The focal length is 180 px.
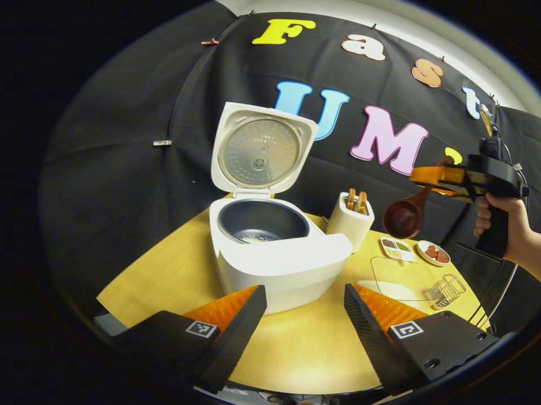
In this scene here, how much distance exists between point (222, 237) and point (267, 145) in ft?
0.854

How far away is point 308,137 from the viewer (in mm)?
425

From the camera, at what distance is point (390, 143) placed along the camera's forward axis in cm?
65.2

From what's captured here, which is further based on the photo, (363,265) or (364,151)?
(364,151)

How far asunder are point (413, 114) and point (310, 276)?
0.917 meters

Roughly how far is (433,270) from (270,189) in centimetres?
76.5

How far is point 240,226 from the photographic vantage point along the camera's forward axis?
0.469 m

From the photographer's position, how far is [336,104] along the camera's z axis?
2.133ft

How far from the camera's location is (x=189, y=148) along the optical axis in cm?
81.5

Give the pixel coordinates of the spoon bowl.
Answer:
[402,219]

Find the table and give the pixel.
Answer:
[302,349]

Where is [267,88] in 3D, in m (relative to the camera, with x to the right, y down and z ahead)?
(-0.041, -0.598, 0.682)

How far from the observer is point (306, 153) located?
1.499ft

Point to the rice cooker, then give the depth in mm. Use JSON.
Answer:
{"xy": [274, 253], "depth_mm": 240}

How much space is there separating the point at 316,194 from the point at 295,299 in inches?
24.45

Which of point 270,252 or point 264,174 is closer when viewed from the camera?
point 270,252

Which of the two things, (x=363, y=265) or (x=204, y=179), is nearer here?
(x=363, y=265)

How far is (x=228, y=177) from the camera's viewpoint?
0.437 m

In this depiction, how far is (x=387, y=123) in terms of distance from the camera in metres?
0.620

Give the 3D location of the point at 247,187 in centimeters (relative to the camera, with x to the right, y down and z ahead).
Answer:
(-6.3, -4.4, 47.3)
